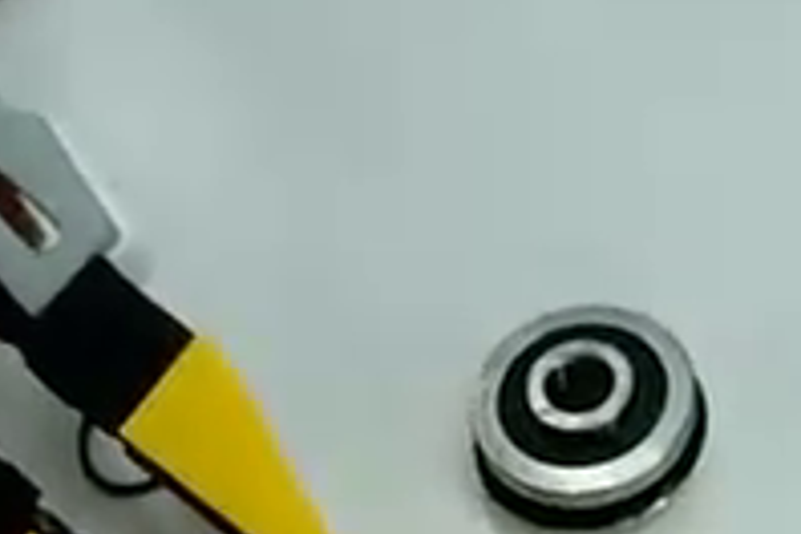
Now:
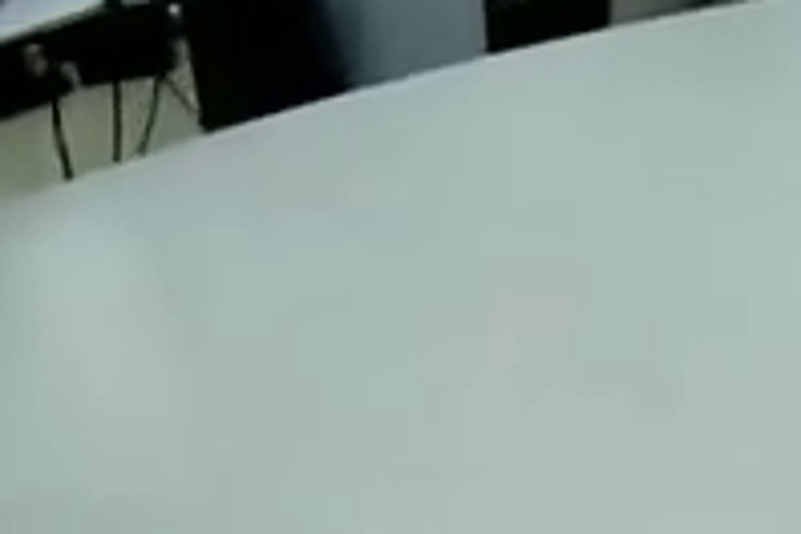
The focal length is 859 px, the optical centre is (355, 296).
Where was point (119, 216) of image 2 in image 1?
out of view
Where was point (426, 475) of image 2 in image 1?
[522, 29]
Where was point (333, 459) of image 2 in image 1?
[421, 41]
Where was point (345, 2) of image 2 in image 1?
out of view
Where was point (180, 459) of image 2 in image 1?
[262, 90]
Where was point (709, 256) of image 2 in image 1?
out of view
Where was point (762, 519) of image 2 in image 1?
out of view
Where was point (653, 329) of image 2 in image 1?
out of view
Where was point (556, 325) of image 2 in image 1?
out of view
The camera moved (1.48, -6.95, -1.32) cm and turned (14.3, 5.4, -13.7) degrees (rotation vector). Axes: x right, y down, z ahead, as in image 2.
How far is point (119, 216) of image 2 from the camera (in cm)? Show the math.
Match in image 1: out of view, so can't triangulate
Estimated depth: about 51.7 cm
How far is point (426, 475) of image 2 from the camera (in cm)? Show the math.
Match in image 1: (522, 29)
Lens distortion: too large to triangulate
Estimated depth: about 29.9 cm
